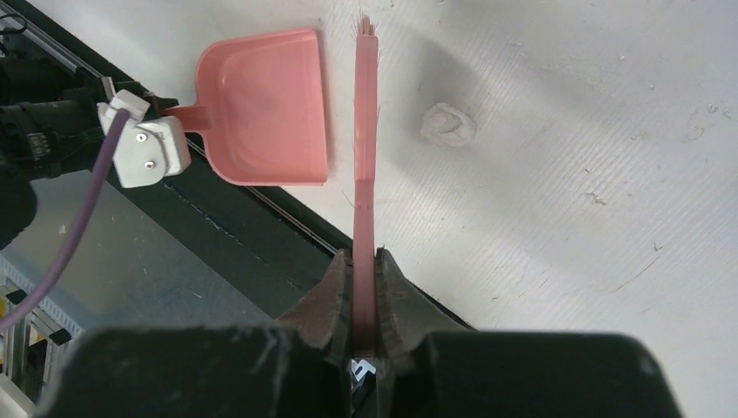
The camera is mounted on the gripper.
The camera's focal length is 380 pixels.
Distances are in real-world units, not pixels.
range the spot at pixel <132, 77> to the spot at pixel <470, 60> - 41.0 cm
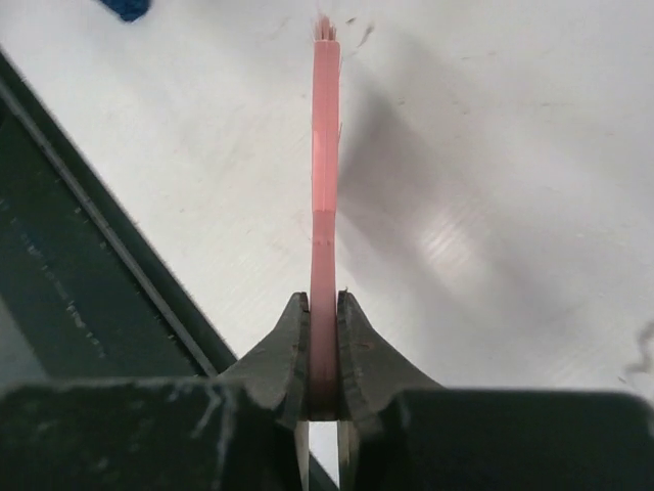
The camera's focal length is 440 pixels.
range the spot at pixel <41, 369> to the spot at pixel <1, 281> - 9.9 cm
